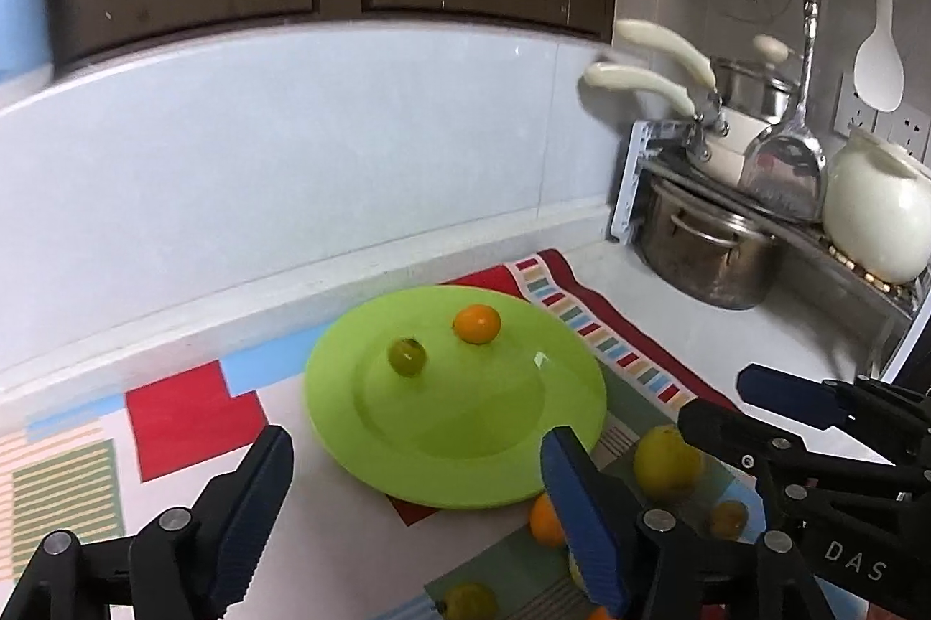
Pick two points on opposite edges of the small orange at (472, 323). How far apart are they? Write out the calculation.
True span ≈ 3.8 cm
Edge pixels: (453, 321), (500, 326)
Span in the image = √((500 - 453)² + (326 - 321)²) = 47 px
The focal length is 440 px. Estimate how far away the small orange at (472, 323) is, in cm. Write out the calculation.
Distance = focal length · true span / span in the image = 440 · 3.8 / 47 = 35.6 cm
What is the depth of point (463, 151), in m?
0.378
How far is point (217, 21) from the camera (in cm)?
26.3
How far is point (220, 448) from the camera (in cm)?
27.9
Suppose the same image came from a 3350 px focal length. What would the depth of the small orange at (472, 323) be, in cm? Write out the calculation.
Distance = focal length · true span / span in the image = 3350 · 3.8 / 47 = 270.9 cm
